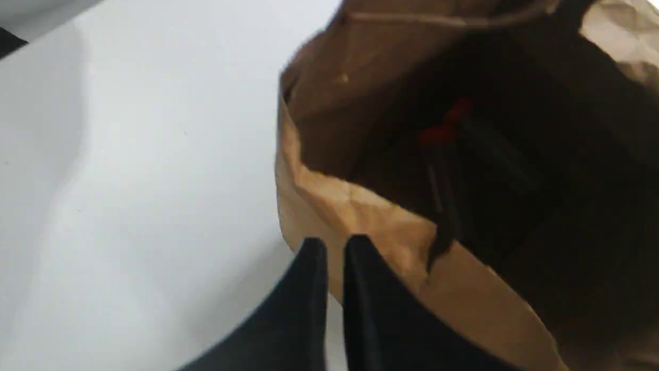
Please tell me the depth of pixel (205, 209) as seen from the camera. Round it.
approximately 43 cm
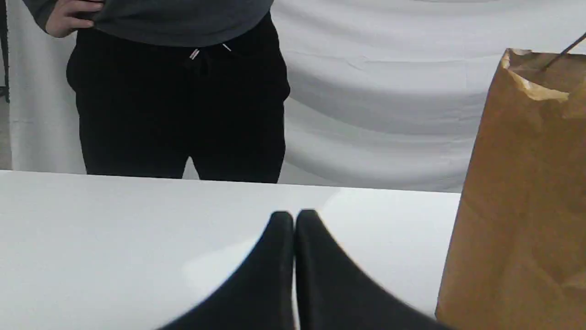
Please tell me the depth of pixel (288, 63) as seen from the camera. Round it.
approximately 125 cm
